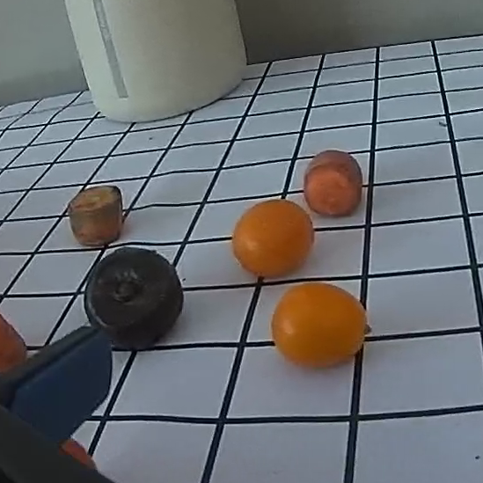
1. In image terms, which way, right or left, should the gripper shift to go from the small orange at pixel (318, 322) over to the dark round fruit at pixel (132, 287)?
left
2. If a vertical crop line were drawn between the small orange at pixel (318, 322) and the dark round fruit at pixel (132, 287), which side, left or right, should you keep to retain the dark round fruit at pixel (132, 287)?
left
